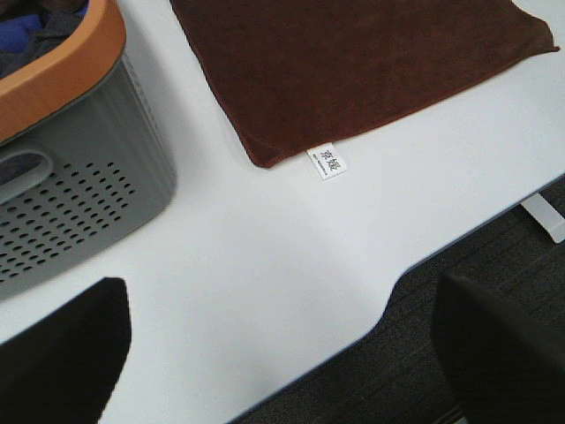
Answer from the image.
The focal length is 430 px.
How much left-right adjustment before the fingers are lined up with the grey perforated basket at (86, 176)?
Left: 12.4 cm.
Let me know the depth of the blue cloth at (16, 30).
41.1 cm.
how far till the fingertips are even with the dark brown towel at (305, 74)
36.2 cm.
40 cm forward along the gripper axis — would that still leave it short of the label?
No.
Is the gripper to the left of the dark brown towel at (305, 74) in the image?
Yes.
